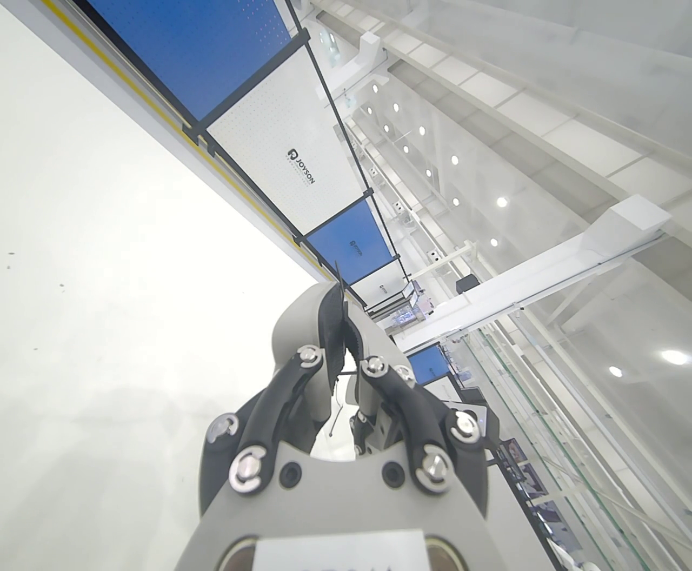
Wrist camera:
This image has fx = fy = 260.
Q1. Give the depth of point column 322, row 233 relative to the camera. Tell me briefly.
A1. 2.79 m, roughly.

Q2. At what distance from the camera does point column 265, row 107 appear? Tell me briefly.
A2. Estimated at 1.72 m.

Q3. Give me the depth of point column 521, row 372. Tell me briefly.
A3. Roughly 4.90 m from the viewpoint.

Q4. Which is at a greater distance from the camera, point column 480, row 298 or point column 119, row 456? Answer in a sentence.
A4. The more distant is point column 480, row 298.

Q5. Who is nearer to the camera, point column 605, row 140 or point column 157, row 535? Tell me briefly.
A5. Closer: point column 157, row 535

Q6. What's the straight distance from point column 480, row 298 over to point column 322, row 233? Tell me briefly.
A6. Best guess: 2.69 m.

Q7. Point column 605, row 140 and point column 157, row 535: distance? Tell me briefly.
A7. ~4.98 m

